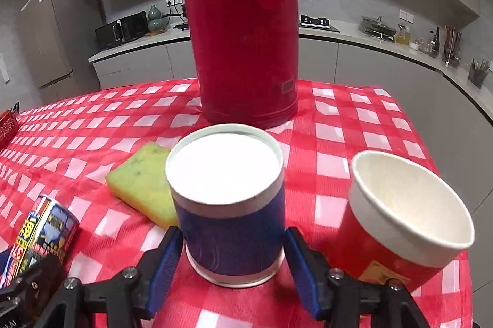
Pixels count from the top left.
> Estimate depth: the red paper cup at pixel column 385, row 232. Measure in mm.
About 63 mm.
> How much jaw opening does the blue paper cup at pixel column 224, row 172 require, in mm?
About 53 mm.
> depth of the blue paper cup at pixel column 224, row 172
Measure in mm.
About 99 mm.
